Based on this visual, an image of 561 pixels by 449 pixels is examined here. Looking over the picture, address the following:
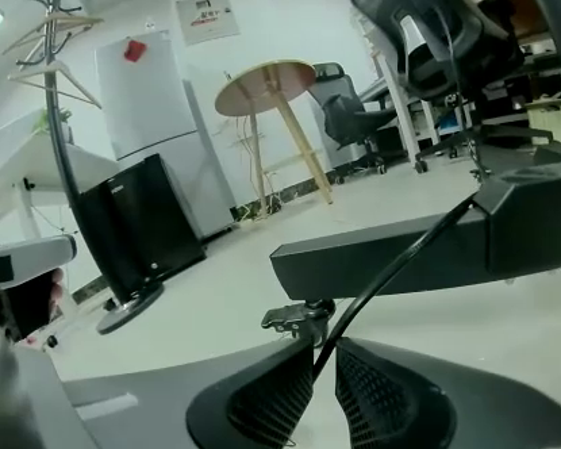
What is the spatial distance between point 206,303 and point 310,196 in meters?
1.202

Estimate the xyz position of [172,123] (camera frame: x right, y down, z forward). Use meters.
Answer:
(-0.675, -0.609, 1.166)

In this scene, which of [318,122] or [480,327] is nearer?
[480,327]

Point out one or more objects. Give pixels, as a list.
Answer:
- thin black cable (404, 258)

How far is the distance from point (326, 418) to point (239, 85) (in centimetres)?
116.3

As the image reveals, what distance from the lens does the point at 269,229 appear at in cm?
94.0

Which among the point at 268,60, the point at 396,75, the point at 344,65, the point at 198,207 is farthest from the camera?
the point at 344,65

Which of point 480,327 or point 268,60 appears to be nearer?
point 480,327

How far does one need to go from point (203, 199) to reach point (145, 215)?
47.7cm

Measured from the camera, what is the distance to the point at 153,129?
44.30 inches

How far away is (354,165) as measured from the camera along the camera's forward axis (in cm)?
204.6

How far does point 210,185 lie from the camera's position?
128.2cm

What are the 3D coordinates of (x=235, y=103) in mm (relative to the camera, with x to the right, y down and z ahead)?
(-268, -672, 1080)

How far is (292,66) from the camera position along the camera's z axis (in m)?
0.867

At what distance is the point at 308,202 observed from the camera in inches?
49.41

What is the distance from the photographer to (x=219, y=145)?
5.159 ft

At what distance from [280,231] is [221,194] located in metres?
0.678

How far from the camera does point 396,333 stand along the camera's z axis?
0.539 ft
